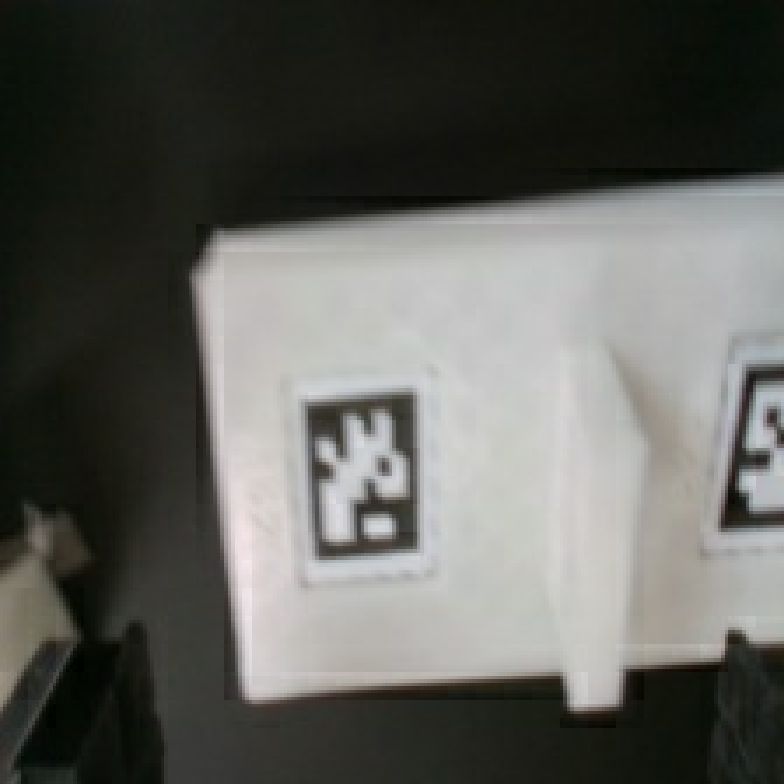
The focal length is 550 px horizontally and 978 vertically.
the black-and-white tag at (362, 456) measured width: 2.3 centimeters.
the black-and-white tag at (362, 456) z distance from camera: 9.7 centimeters.
